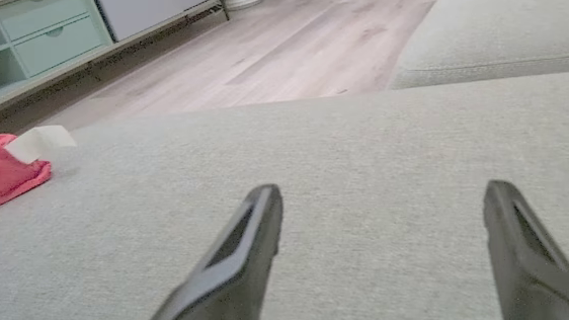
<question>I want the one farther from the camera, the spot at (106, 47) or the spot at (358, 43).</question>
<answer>spot at (106, 47)</answer>
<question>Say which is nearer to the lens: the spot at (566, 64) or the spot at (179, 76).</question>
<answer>spot at (566, 64)</answer>
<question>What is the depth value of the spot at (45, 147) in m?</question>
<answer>0.52</answer>
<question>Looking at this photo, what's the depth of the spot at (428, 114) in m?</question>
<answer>0.39</answer>
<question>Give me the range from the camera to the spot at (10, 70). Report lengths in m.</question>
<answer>2.21</answer>
